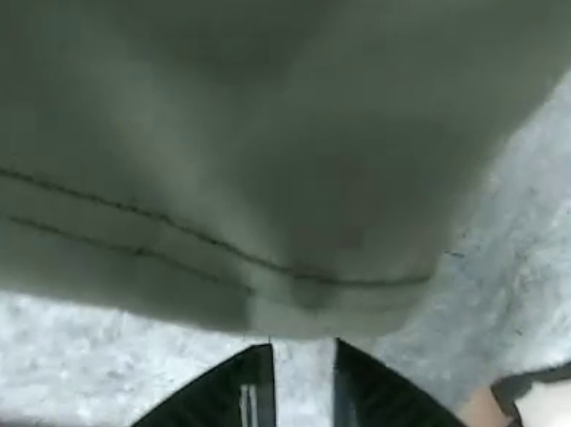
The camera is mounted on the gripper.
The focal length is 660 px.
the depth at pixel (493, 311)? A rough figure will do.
17 centimeters.

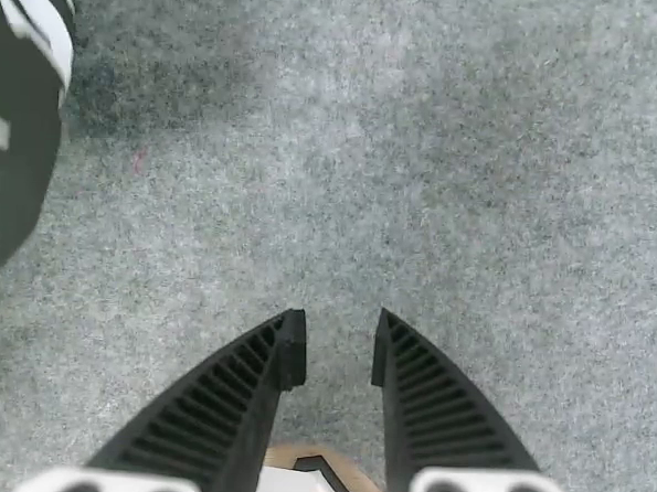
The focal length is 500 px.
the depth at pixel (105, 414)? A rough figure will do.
26 centimeters.

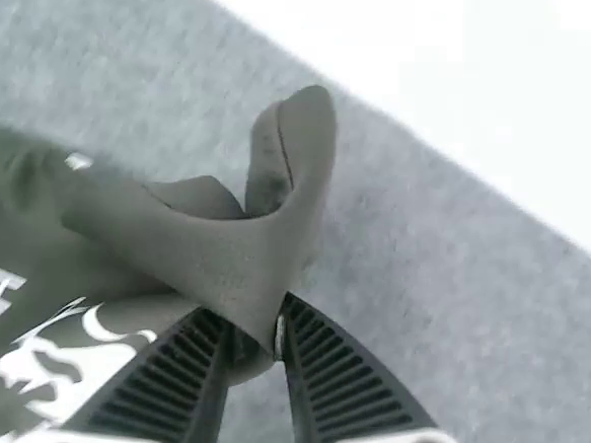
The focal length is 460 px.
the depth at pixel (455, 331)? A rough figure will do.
37 centimeters.

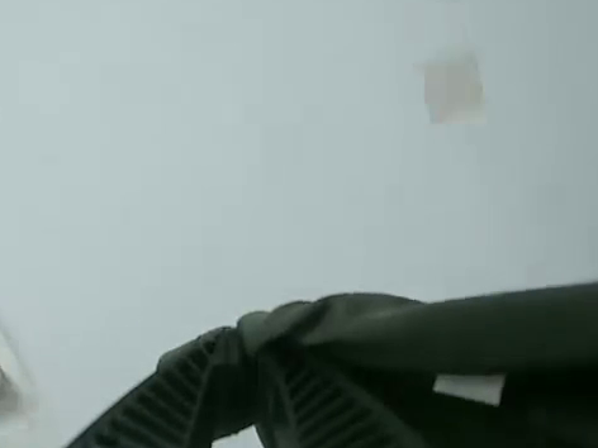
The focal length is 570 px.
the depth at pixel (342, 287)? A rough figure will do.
63 centimeters.

